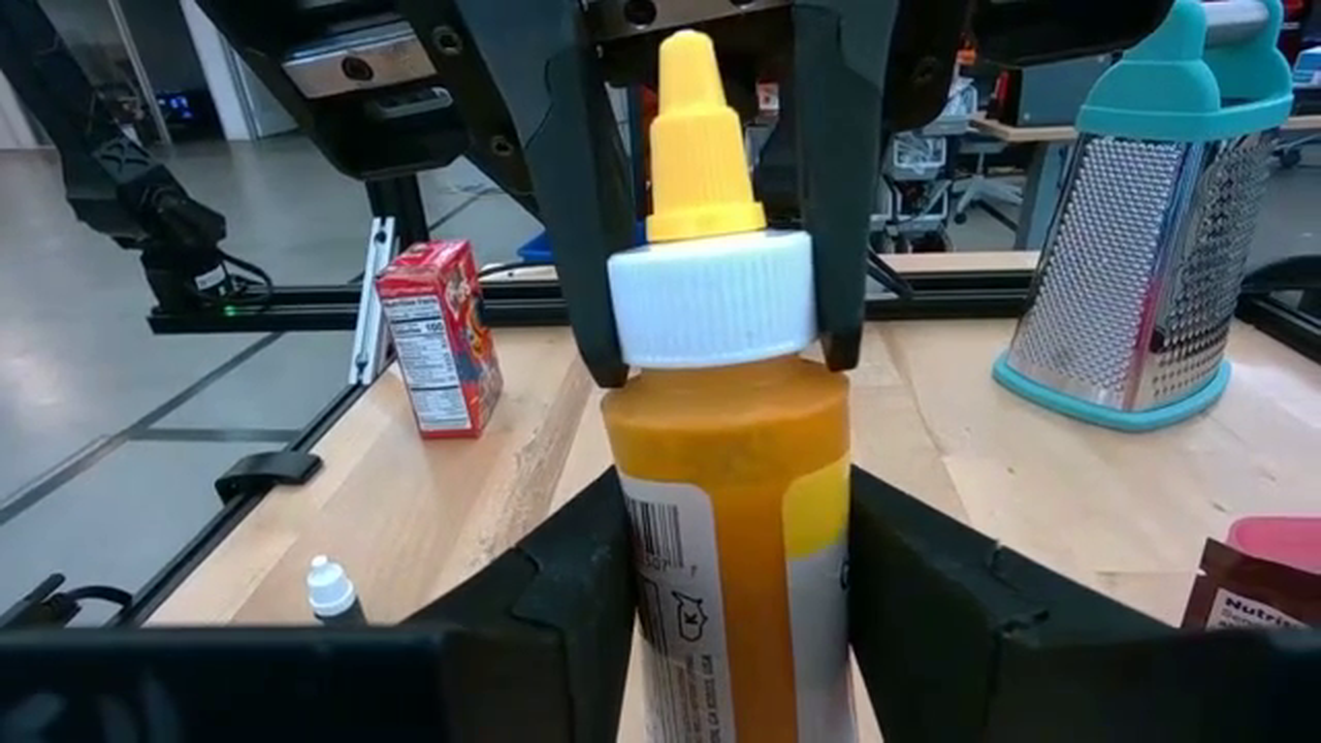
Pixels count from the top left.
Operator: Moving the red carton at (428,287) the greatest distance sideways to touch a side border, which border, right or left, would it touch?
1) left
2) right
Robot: 2)
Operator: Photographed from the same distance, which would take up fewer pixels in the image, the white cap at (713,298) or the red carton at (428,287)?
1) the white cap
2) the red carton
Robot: 1)
